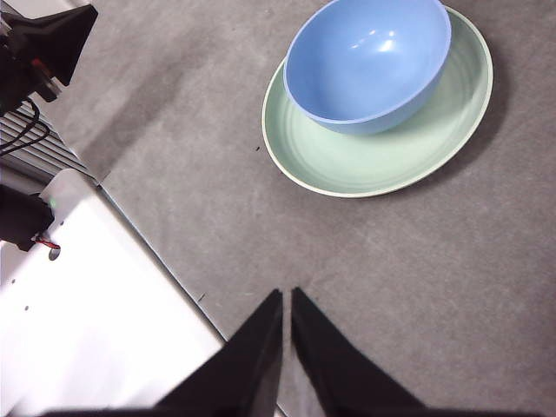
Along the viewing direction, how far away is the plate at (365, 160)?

About 13.6 in

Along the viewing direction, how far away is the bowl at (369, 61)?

About 14.6 in

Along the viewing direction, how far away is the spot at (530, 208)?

About 11.0 in

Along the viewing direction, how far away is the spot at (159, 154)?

About 18.2 in

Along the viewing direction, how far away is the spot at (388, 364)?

About 11.2 in

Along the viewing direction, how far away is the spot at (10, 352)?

About 17.6 in

